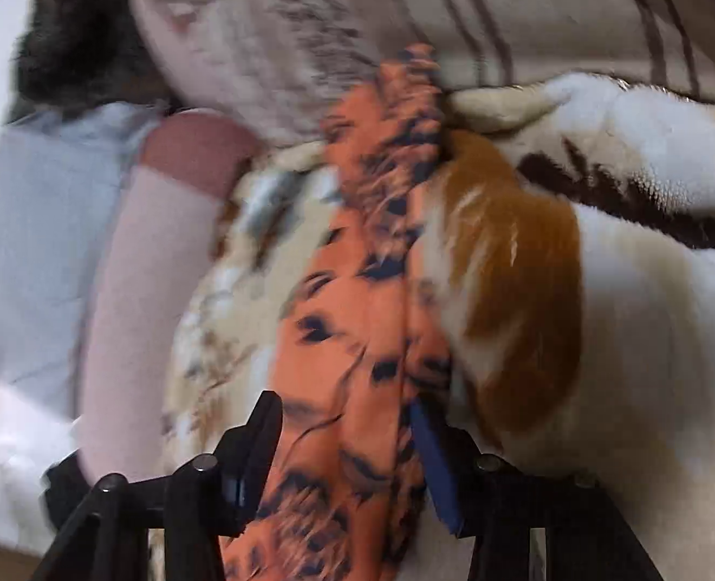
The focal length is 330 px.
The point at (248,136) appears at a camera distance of 37.0 cm.
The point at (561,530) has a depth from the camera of 4.8 cm.
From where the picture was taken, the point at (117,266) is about 38.4 cm away.
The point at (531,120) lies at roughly 11.8 cm from the camera.
